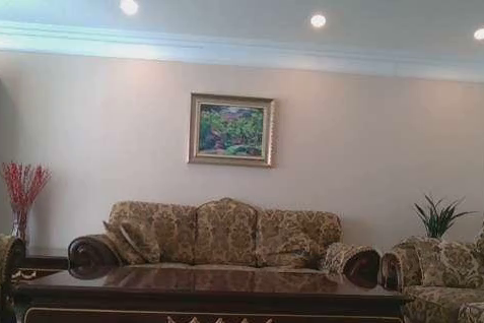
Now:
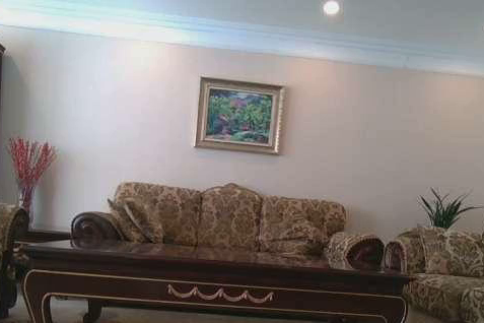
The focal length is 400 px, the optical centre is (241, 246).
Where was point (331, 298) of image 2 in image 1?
[329, 322]
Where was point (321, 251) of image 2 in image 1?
[317, 262]
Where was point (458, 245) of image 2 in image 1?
[453, 256]
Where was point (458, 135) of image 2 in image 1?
[449, 140]
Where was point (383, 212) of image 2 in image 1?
[377, 220]
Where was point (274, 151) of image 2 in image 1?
[267, 164]
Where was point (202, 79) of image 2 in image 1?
[193, 95]
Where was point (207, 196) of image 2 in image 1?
[202, 212]
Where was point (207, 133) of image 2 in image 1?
[200, 148]
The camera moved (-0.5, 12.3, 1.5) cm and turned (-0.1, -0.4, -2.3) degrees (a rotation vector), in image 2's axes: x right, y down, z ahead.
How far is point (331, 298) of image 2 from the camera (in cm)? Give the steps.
In image 1: (329, 322)
Lens distortion: small
With the camera's turn undone = (329, 322) rotated by (0.1, 0.4, 2.3) degrees = (329, 325)
Disparity in y = 325 − 298 = 27 px
Pixels from centre = 325 − 246 = 79 px
Depth = (focal length × move down − pixels from centre × move ahead) ÷ disparity = (400 × 12.3 − 79 × 1.5) ÷ 27 = (4920 − 118.5) ÷ 27 = 4801.5 ÷ 27 = 177.8 cm
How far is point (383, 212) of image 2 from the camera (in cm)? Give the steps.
In image 1: (377, 220)
Lens distortion: small
With the camera's turn undone = (377, 220) rotated by (0.1, 0.4, 2.3) degrees = (381, 225)
Disparity in y = 225 − 212 = 13 px
Pixels from centre = 225 − 246 = -21 px
Depth = (focal length × move down − pixels from centre × move ahead) ÷ disparity = (400 × 12.3 − (-21) × 1.5) ÷ 13 = (4920 − (-31.5)) ÷ 13 = 4951.5 ÷ 13 = 380.9 cm
